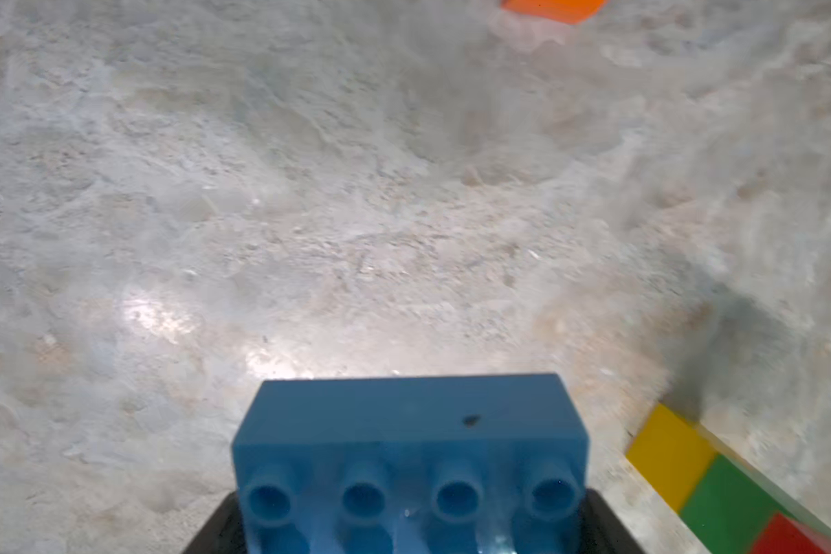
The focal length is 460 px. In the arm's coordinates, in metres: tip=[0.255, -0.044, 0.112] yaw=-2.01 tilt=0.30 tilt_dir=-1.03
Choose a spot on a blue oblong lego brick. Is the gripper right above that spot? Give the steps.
Blue oblong lego brick: at (409, 490)
Going straight down, the gripper lands at: (413, 509)
Error right in the image ≈ -0.002 m
Error up in the image ≈ 0.012 m
Image right, in the arm's axes = (cos(yaw), sin(yaw)) = (cos(-2.01), sin(-2.01)) = (-0.425, -0.905)
Image up, in the arm's axes = (-sin(yaw), cos(yaw)) = (0.905, -0.425)
Move = error right × image right + error up × image up = -0.002 × (-0.425, -0.905) + 0.012 × (0.905, -0.425) = (0.012, -0.003) m
New position = tip + move = (0.255, -0.044) + (0.012, -0.003) = (0.267, -0.047) m
Length of the move = √(0.012² + (-0.003)²) = 0.012 m
Lined up (within 0.02 m)? 0.012 < 0.02, so yes
